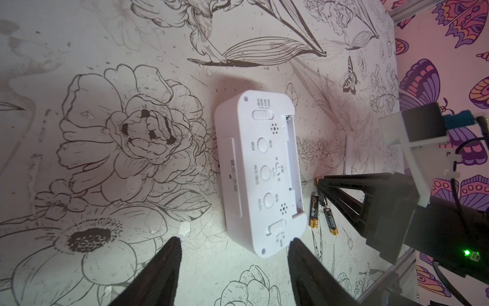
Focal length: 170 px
> Determine if the alarm at (260, 172) is positioned left of the end effector. (Y/N)
N
> How far does the alarm at (260, 172) lie from the point of view of this shot in centimetres? Roughly is fine.
15
